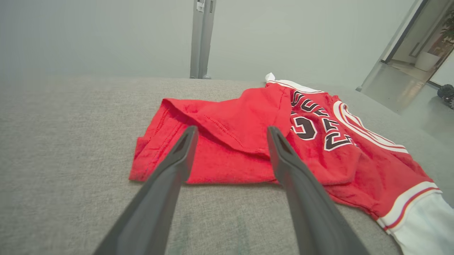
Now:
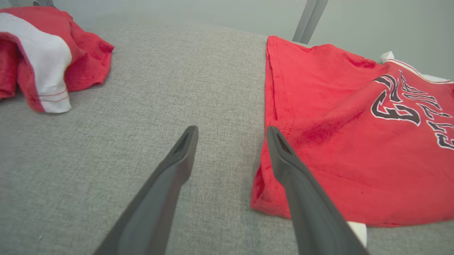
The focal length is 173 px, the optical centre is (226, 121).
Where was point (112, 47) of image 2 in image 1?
out of view
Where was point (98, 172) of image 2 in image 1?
out of view
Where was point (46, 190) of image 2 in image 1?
out of view
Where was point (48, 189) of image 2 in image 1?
out of view
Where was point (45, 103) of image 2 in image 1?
out of view
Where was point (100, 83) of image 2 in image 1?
out of view
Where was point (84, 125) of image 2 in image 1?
out of view
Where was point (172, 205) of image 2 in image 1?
on the gripper
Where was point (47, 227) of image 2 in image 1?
out of view
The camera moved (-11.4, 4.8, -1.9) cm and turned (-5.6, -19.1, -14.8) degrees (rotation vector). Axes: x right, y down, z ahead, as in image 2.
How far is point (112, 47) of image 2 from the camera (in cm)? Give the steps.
Same point in image 1: out of view, so can't triangulate
Estimated depth ≈ 22.2 cm
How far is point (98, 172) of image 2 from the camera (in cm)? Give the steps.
Same point in image 1: out of view, so can't triangulate
Estimated depth ≈ 12.8 cm
